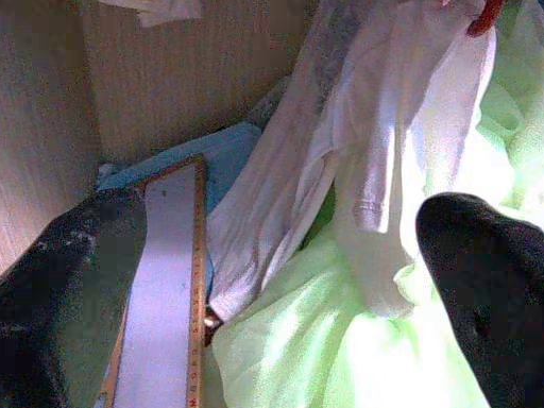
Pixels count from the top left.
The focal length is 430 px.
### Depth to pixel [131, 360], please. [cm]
45.7 centimeters

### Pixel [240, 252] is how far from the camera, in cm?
49.2 centimeters

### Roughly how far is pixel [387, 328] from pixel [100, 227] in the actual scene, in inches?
10.6 inches

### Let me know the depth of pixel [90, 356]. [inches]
2.8 inches

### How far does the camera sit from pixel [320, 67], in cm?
40.2 centimeters

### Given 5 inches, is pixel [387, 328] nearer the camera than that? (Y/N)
N

